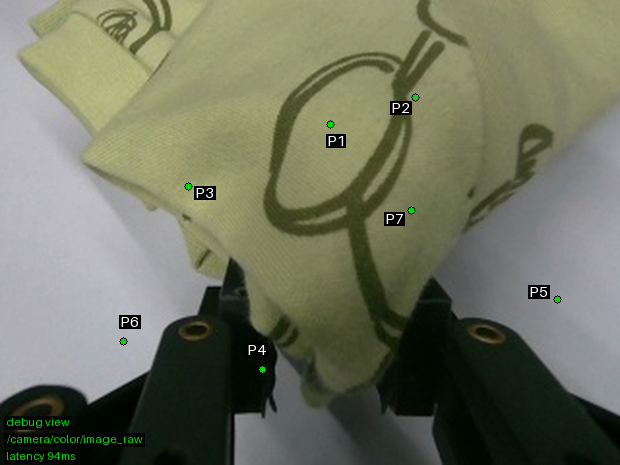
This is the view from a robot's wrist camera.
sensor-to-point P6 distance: 11.2 cm
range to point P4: 7.6 cm
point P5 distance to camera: 11.0 cm
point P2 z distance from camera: 6.5 cm
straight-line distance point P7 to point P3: 3.5 cm
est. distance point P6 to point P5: 11.4 cm
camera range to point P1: 6.5 cm
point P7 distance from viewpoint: 6.2 cm
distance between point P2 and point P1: 1.3 cm
